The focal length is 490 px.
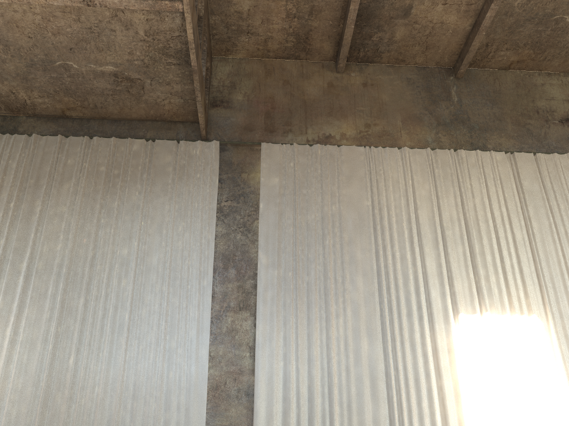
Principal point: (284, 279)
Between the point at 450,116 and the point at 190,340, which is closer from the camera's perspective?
the point at 190,340

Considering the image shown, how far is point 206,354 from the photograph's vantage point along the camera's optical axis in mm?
9472

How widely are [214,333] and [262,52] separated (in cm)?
758

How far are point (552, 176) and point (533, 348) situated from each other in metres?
4.48

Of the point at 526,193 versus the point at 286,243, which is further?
the point at 526,193

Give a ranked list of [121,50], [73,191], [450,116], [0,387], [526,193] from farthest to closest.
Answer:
[450,116] > [526,193] > [73,191] > [121,50] > [0,387]

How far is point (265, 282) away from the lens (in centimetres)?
1014

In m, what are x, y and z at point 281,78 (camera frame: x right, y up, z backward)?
(-0.08, 5.19, -12.62)

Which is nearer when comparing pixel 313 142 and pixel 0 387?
pixel 0 387

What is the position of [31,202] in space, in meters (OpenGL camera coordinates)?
(-5.44, 1.66, -10.52)

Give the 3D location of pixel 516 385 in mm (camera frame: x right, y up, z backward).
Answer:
(4571, -2109, -9622)

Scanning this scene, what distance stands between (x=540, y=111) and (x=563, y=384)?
7.26 m

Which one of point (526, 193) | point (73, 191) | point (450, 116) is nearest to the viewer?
point (73, 191)

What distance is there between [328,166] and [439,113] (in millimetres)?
3548

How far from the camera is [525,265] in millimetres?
10712

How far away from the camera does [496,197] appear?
1138cm

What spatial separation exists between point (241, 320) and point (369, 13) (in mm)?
7940

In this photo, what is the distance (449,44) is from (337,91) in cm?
310

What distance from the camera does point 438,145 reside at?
39.6ft

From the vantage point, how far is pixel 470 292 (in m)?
10.3

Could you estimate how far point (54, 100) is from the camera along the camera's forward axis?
11.1 meters

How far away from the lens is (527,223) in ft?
36.4

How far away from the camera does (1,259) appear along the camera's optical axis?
32.6ft
